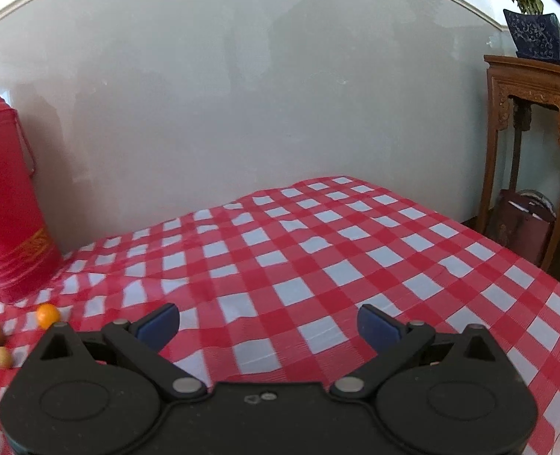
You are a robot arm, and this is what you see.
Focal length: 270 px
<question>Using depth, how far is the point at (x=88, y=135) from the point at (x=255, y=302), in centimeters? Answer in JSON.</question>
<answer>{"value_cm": 40.5}</answer>
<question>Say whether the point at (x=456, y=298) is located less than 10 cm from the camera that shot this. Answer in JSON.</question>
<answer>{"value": false}</answer>
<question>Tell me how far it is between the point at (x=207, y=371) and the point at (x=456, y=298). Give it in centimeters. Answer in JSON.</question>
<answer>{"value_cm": 22.2}</answer>
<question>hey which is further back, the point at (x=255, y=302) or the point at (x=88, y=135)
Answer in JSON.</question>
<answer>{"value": "point at (x=88, y=135)"}</answer>
